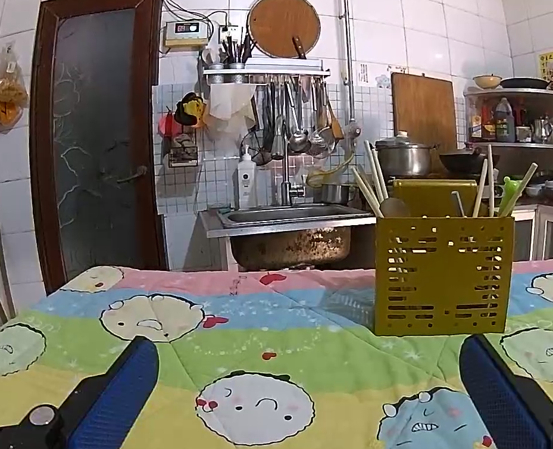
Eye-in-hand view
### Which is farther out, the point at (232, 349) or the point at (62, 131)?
The point at (62, 131).

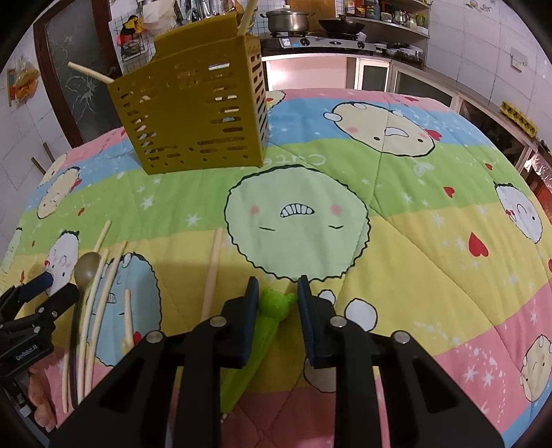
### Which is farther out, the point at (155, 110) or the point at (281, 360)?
The point at (155, 110).

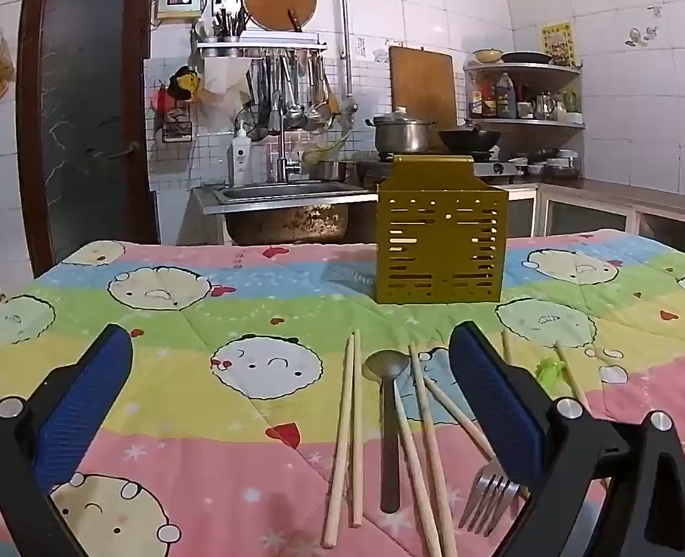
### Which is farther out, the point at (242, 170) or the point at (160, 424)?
The point at (242, 170).

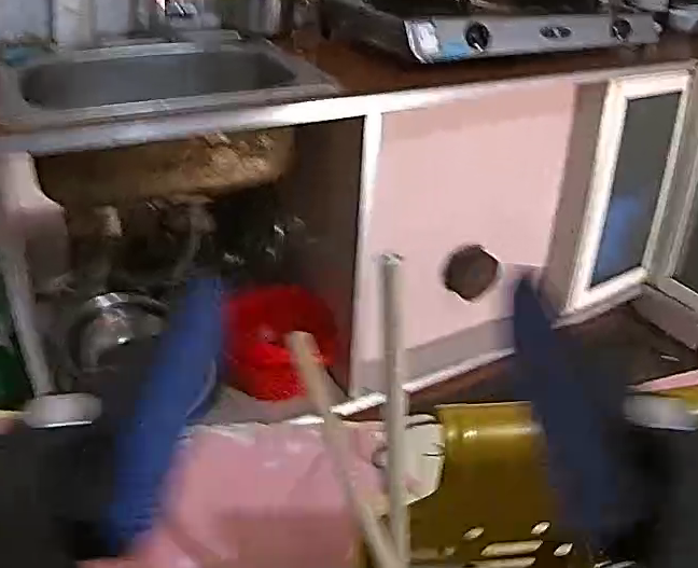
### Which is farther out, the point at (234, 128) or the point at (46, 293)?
The point at (46, 293).

